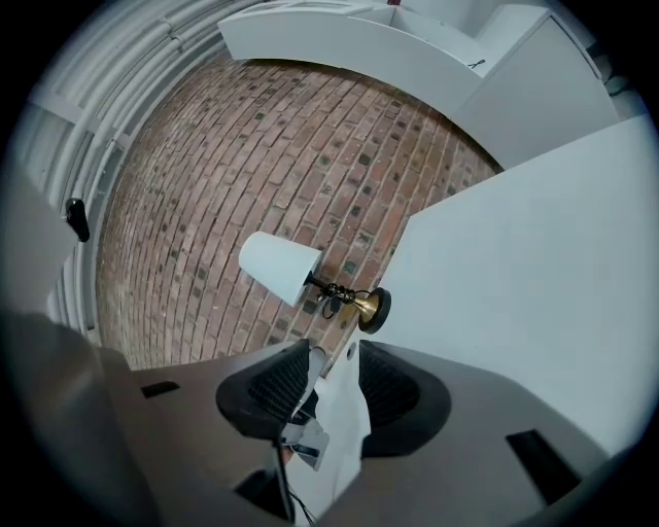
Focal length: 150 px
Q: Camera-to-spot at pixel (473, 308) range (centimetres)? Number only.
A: 15.7
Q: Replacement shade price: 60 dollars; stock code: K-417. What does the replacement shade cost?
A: 60 dollars
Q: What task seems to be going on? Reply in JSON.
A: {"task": "handling a table lamp with a gripper"}
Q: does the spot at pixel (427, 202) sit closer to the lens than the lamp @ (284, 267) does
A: No
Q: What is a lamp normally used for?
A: It is used to give light.
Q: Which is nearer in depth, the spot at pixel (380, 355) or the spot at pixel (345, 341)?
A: spot at pixel (380, 355)
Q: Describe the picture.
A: A wide-angle view from a gripper shows a small table lamp with a white shade near the edge of a white surface, with a brick wall or floor and white pipes beyond.
